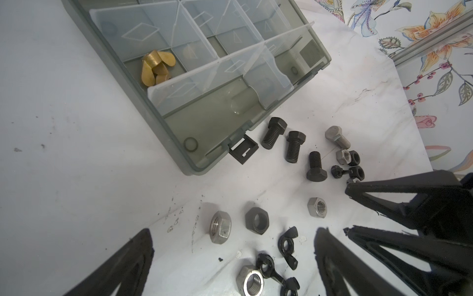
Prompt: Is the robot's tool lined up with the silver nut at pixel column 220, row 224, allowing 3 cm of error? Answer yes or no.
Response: no

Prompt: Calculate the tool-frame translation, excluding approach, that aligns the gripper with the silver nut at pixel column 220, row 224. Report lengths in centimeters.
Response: left 1.1, down 4.1

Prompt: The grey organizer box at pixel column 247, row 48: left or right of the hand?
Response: right

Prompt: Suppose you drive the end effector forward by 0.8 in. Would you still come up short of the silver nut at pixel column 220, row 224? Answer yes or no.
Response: yes

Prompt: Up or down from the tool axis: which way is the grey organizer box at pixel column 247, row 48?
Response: up

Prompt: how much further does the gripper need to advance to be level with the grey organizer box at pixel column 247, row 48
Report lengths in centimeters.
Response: 13.5

